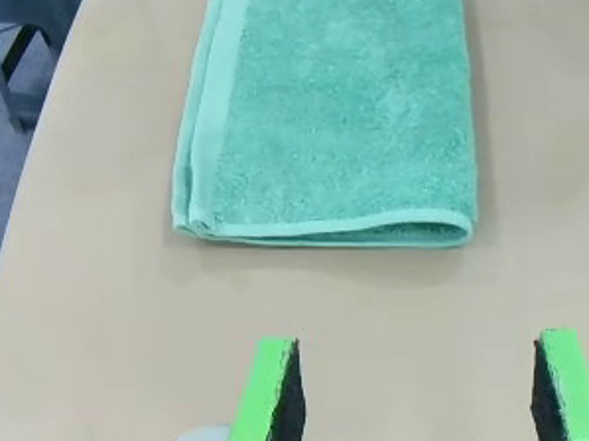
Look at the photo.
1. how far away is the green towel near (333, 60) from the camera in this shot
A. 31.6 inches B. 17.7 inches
B
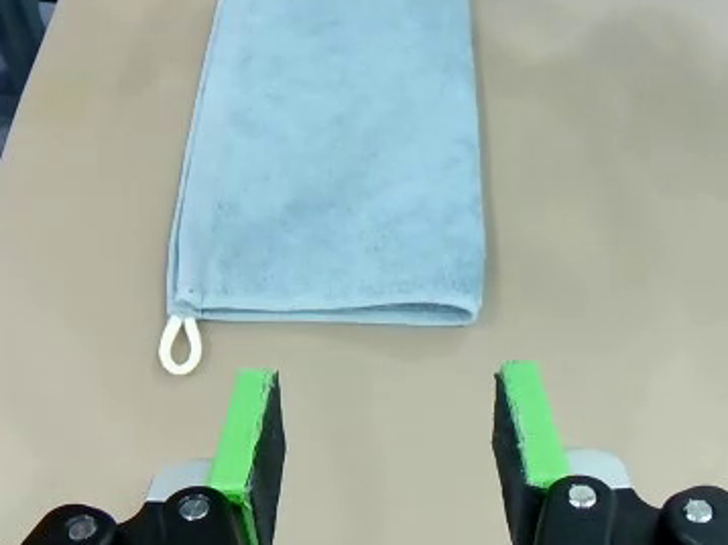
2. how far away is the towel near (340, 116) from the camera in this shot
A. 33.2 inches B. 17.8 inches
B
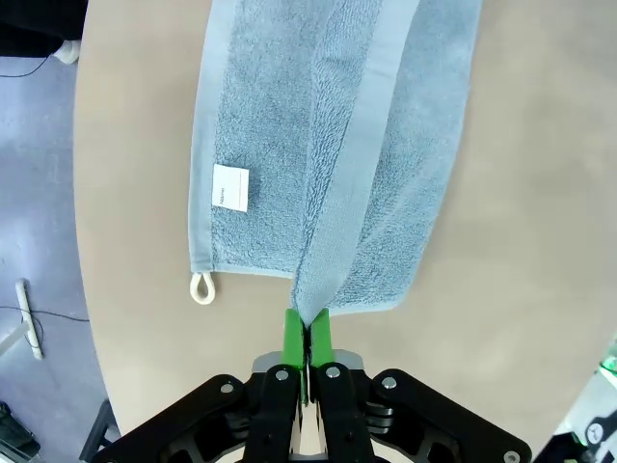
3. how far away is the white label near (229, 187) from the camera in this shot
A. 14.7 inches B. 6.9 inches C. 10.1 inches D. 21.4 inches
C
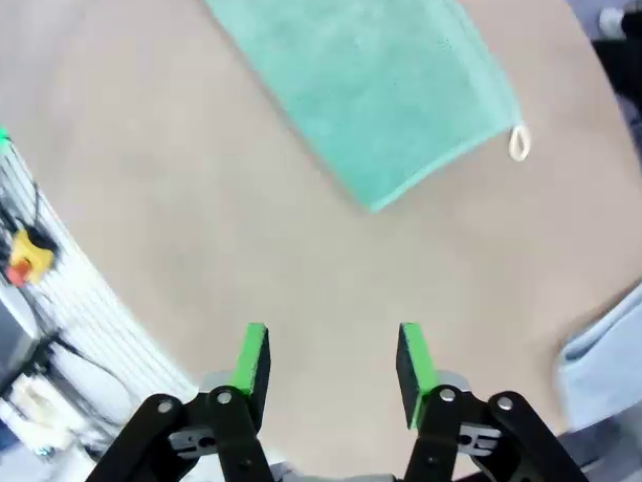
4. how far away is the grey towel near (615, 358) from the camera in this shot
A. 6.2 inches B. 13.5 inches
B
